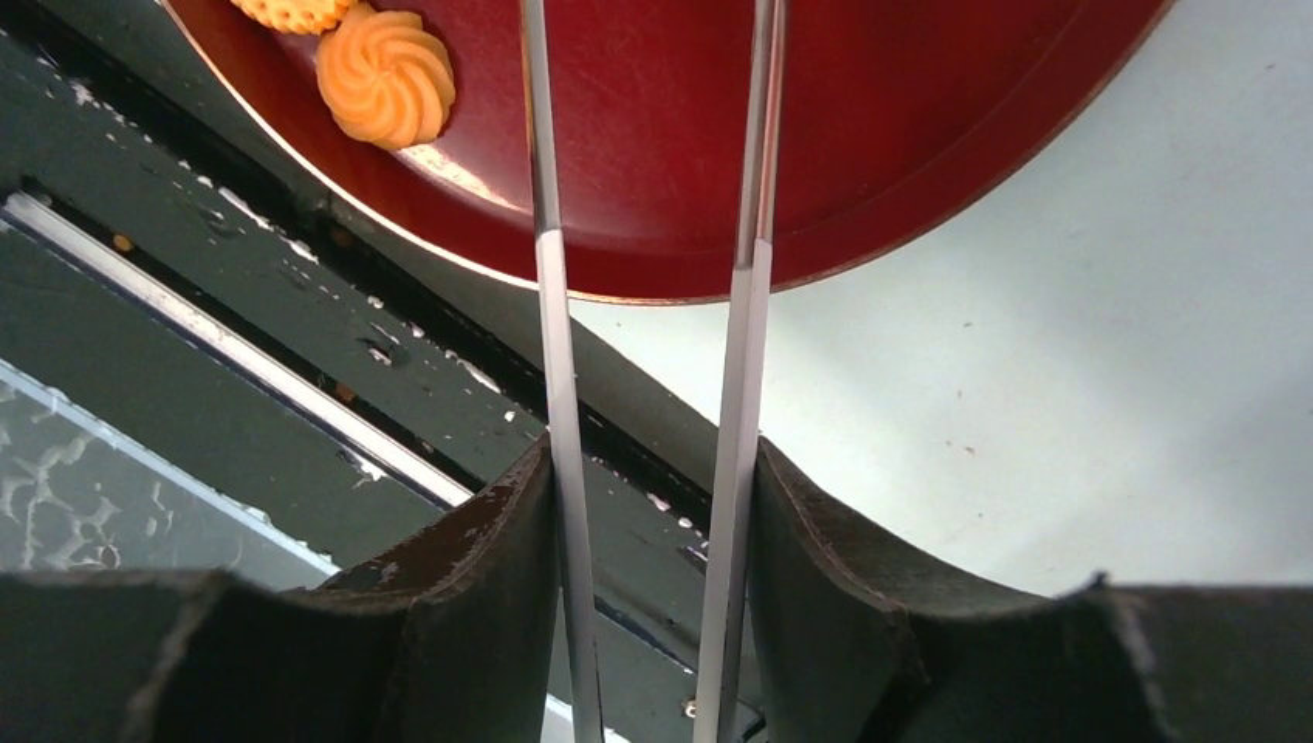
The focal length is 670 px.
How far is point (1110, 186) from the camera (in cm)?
21.4
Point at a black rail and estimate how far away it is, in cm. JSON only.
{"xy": [233, 356], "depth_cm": 25.5}
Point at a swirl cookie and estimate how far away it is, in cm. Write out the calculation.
Pixel: (386, 73)
Edge pixels: (315, 65), (454, 92)
Apparent size = √((454 - 315)² + (92 - 65)²) = 142 px
True size ≈ 4.1 cm
Distance from the camera = focal length × true size / apparent size = 670 × 4.1 / 142 = 19.3 cm
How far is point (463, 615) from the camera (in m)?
0.065
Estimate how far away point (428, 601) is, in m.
0.062
